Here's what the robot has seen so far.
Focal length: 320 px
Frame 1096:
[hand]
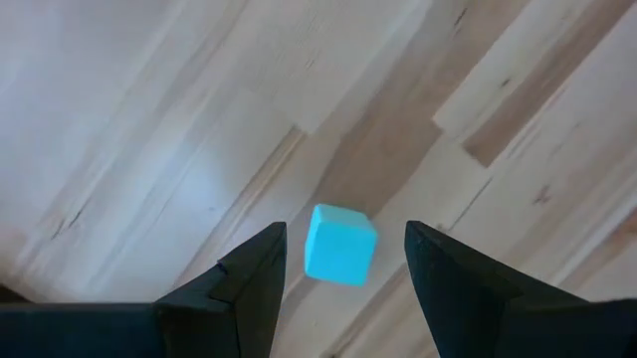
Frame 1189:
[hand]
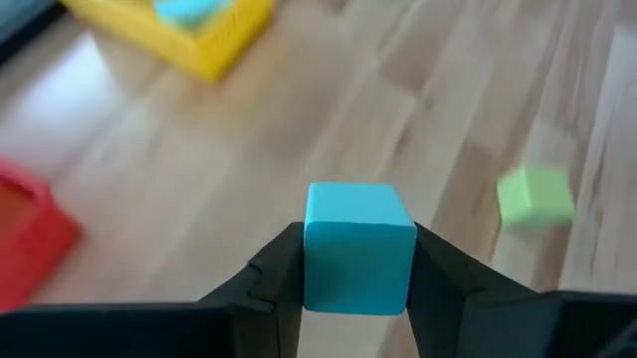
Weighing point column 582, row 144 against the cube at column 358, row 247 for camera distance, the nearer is the cube at column 358, row 247.
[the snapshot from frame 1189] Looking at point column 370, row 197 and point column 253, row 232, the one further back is point column 253, row 232.
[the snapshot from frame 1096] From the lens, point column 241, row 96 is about 16 cm away.
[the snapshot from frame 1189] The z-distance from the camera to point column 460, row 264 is 7 cm.
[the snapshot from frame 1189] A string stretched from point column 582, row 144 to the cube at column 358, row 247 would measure 26 cm.
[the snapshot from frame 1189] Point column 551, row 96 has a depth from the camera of 26 cm.
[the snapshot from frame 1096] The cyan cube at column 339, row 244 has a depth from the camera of 15 cm.
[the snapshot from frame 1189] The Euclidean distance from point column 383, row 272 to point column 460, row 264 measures 2 cm.
